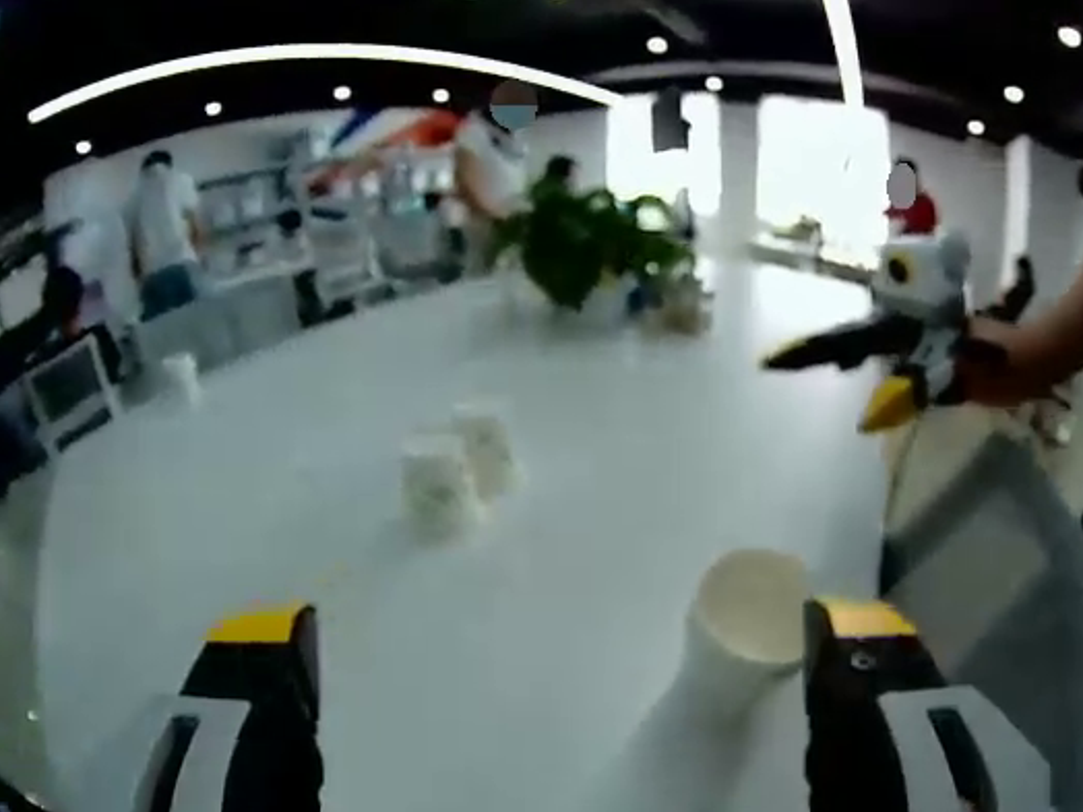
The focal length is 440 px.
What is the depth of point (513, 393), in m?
0.619
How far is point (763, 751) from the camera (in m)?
0.189
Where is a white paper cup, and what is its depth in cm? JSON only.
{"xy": [478, 424], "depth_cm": 39.3}
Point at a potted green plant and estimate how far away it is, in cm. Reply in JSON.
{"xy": [579, 242], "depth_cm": 72.1}
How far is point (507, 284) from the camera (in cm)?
90.9
